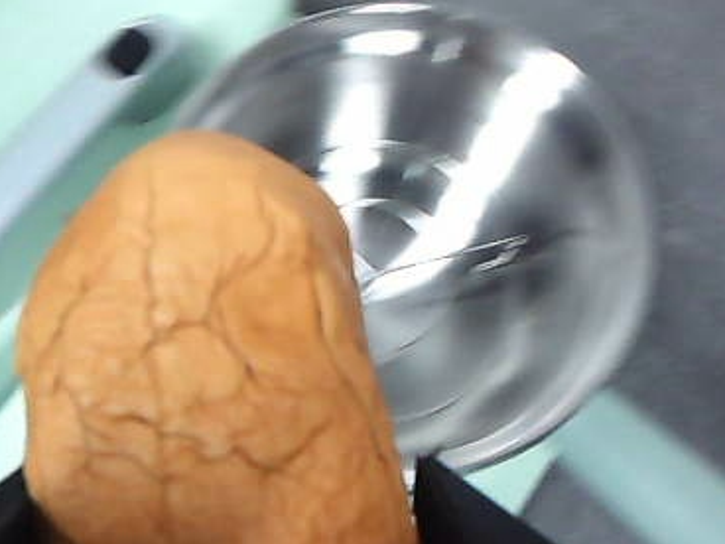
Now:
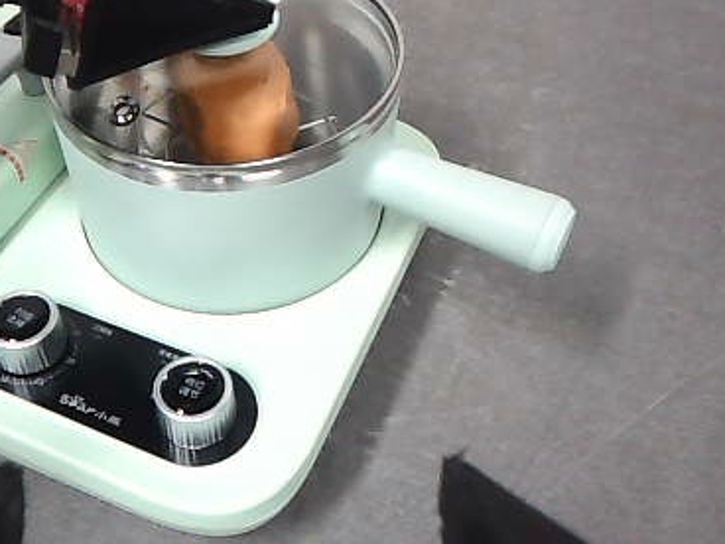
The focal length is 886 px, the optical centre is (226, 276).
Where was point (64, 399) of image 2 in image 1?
out of view
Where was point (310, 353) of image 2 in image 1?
out of view
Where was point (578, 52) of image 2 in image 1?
out of view
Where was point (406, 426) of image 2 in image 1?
out of view
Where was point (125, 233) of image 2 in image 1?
hidden
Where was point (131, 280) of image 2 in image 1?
hidden
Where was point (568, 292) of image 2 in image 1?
out of view
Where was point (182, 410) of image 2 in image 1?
out of view
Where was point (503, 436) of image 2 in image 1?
out of view
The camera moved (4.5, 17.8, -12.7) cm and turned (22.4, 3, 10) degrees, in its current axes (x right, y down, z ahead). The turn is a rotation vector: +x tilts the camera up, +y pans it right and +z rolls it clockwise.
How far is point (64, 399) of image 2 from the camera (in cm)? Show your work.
Match in image 1: out of view, so can't triangulate
Estimated depth ≈ 37.9 cm
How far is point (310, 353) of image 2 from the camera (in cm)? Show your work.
Match in image 1: out of view, so can't triangulate
Estimated depth ≈ 39.0 cm
